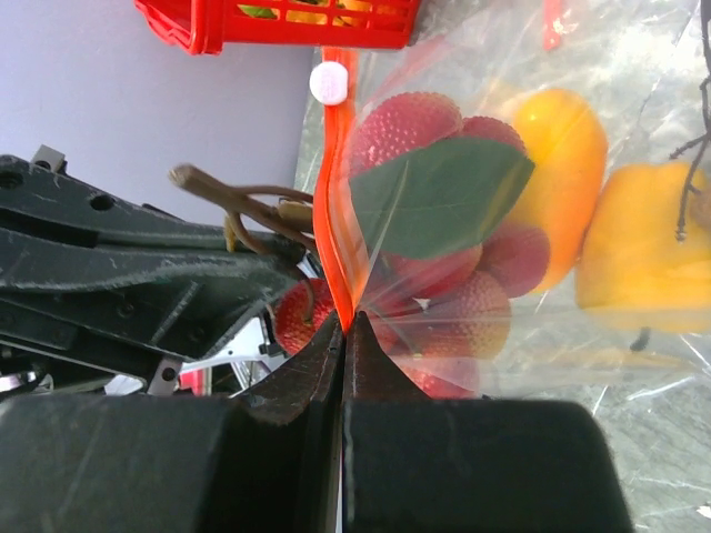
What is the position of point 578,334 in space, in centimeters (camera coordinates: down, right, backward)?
(5.8, 17.5, -35.4)

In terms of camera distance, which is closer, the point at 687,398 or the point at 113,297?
the point at 113,297

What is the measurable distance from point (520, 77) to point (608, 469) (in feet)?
1.331

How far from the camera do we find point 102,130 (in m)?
0.608

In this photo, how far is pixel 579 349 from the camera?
35.5 centimetres

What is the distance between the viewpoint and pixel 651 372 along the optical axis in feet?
1.033

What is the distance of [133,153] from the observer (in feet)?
2.120

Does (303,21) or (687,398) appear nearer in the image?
(687,398)

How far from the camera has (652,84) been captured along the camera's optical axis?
294 millimetres

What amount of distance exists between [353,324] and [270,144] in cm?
68.2

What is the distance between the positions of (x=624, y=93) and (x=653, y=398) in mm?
222

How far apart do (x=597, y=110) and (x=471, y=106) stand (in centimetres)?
12.3

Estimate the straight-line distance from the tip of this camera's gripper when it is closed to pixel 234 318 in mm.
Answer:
52

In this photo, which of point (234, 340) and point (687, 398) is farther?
point (234, 340)

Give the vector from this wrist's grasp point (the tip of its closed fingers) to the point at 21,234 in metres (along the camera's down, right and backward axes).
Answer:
(-0.029, -0.116, -0.003)

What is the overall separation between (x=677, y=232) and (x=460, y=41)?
0.886 feet

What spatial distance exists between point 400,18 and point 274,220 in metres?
0.406

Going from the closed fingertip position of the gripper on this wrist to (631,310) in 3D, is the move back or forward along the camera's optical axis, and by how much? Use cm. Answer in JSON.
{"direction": "forward", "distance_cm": 16.0}

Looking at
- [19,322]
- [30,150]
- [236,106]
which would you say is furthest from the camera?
[236,106]

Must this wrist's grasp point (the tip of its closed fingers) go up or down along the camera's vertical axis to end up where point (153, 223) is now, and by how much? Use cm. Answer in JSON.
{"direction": "up", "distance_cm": 3.3}

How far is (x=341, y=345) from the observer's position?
10.9cm

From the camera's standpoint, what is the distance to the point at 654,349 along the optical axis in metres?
0.312

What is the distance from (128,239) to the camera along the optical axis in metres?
0.156

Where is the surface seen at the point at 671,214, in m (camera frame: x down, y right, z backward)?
(-0.032, 0.201, -0.282)

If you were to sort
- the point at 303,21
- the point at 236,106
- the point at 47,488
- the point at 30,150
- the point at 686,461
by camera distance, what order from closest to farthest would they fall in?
1. the point at 47,488
2. the point at 686,461
3. the point at 303,21
4. the point at 30,150
5. the point at 236,106

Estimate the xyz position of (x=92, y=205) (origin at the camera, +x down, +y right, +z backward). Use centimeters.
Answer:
(-2.2, -10.3, -16.4)

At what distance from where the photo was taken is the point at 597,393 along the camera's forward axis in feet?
1.152
